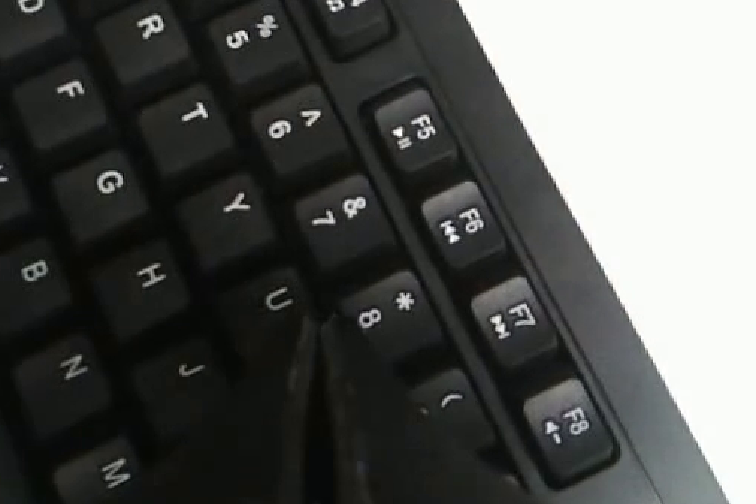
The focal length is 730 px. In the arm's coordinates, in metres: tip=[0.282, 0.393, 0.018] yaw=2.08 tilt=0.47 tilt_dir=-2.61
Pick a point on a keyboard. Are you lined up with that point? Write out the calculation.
Keyboard: pixel (162, 117)
Where the gripper would land: (317, 405)
Gap right in the image: about -0.029 m
Gap up in the image: about 0.051 m
Image right, in the arm's axes = (cos(yaw), sin(yaw)) = (cos(2.08), sin(2.08)) = (-0.487, 0.873)
Image up, in the arm's axes = (-sin(yaw), cos(yaw)) = (-0.873, -0.487)
Move = gap right * image right + gap up * image up = -0.029 * (-0.487, 0.873) + 0.051 * (-0.873, -0.487) = (-0.030, -0.050) m
New position = tip + move = (0.282, 0.393) + (-0.030, -0.050) = (0.252, 0.343) m
Distance to move = sqrt((-0.030)^2 + (-0.050)^2) = 0.058 m
Lined up (within 0.02 m)? 0.058 >= 0.02, so no
